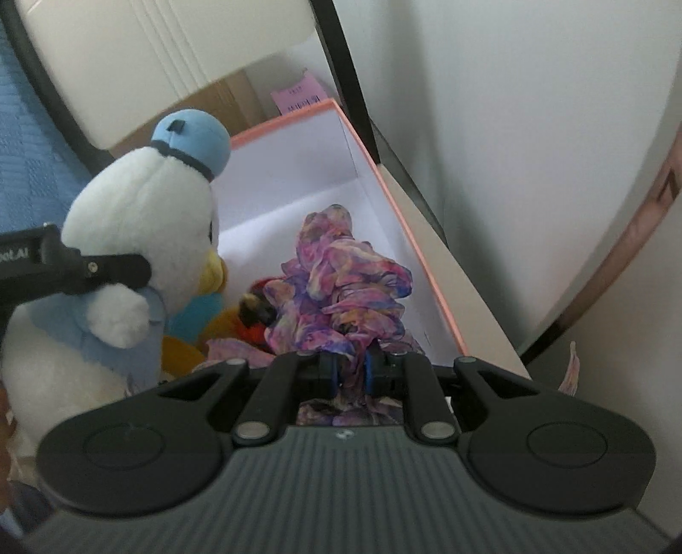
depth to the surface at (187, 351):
264 millimeters.
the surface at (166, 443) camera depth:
50 millimeters.
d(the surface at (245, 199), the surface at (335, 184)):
106 millimeters.
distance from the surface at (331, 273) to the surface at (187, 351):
207 millimeters.
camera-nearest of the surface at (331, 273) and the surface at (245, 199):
The surface at (331, 273).
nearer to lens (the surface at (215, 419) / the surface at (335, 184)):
The surface at (215, 419).
